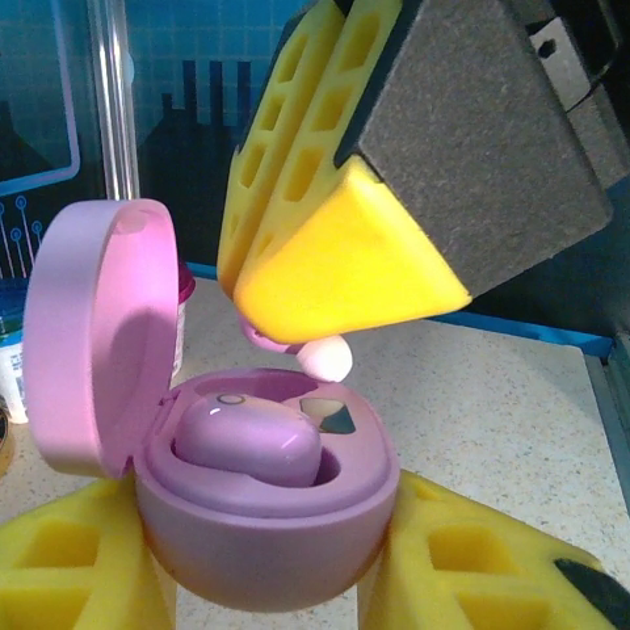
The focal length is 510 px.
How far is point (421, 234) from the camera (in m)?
0.079
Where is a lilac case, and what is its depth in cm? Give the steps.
Pixel: (250, 544)
Edge pixels: (36, 267), (357, 576)
Apparent span = sqrt((357 - 36)^2 + (576 - 267)^2) = 446 px
Real span ≈ 5.7 cm
Depth = focal length * real span / apparent span = 510 * 5.7 / 446 = 6.5 cm
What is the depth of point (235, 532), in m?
0.060
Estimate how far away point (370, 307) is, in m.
0.089
